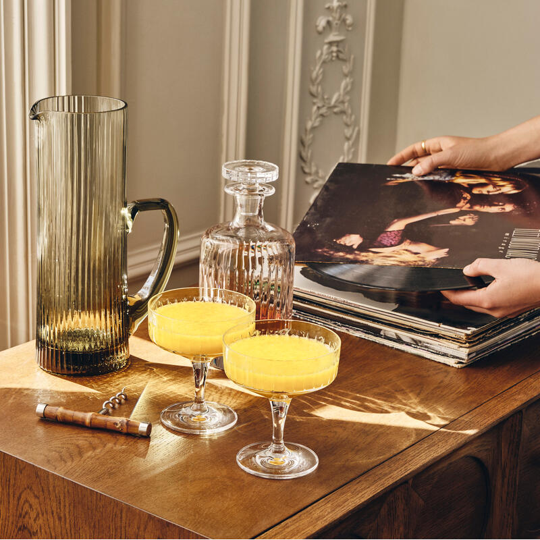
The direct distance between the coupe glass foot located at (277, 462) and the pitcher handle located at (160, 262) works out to 0.30 metres.
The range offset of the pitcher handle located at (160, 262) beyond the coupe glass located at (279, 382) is 0.24 metres.
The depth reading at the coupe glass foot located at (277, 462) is 1.08 metres.
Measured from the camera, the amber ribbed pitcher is 1.20 metres away.
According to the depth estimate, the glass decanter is 1.26 metres from the camera.
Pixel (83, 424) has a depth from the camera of 1.13 metres.
